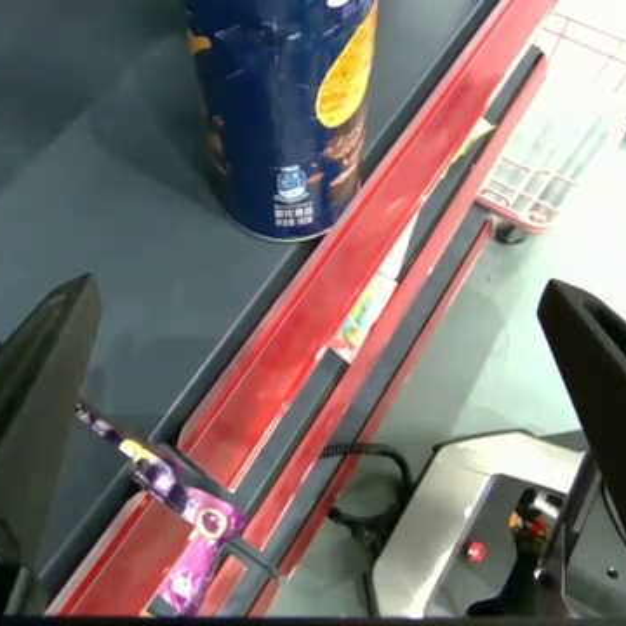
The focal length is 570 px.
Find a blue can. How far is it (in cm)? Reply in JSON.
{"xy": [284, 51], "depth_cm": 17.5}
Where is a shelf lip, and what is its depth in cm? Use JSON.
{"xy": [272, 366], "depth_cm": 24.6}
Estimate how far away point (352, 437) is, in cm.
105.6
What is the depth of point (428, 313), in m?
1.160
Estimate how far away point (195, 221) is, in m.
0.266
